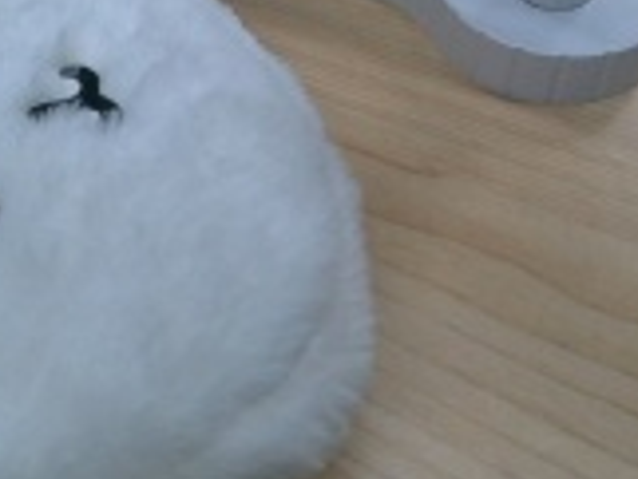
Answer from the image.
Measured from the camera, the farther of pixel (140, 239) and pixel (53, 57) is pixel (53, 57).
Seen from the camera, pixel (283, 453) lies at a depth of 5.3 in.
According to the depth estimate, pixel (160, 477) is 5.0 in from the camera.
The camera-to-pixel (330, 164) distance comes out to 6.6 in.
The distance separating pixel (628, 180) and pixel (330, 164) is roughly 2.9 in.
